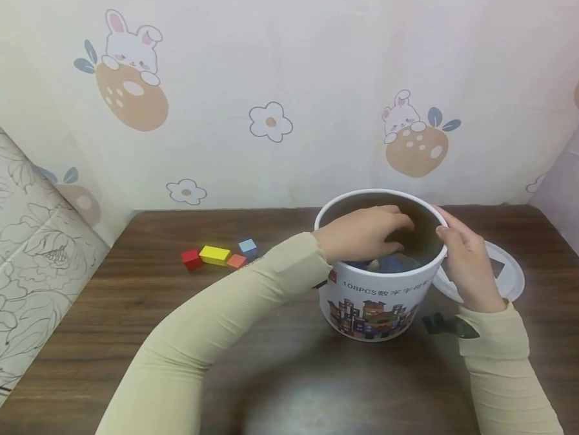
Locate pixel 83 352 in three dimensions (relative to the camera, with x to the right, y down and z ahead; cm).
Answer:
(-32.9, 24.2, 52.2)

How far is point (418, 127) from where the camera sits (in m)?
0.580

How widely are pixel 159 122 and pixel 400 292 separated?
1.794ft

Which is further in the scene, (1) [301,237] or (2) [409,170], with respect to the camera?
(2) [409,170]

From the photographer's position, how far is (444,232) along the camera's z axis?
35.5cm

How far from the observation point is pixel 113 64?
52.7 cm

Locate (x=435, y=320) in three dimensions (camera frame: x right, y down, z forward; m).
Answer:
(0.197, 0.153, 0.386)

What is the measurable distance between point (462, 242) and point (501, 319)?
0.104 metres

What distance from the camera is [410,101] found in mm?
555

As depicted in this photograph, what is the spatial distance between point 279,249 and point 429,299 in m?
0.346

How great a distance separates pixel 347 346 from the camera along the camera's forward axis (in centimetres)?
48.9

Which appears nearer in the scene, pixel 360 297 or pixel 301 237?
pixel 301 237

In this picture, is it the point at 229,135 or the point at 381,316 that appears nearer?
the point at 381,316

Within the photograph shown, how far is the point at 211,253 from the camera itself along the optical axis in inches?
24.97

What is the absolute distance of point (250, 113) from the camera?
589 mm

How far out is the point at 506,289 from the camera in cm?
51.7

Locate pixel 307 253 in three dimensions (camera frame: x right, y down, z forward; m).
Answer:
(0.020, 0.042, 0.315)

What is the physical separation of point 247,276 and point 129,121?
1.546 feet

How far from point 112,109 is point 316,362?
61.9 centimetres

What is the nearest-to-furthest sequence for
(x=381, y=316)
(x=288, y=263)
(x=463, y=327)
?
(x=288, y=263), (x=463, y=327), (x=381, y=316)

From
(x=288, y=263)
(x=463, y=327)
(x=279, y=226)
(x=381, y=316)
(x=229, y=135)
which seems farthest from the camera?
(x=279, y=226)

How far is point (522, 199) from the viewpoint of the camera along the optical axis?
2.204 feet

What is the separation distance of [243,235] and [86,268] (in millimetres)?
317
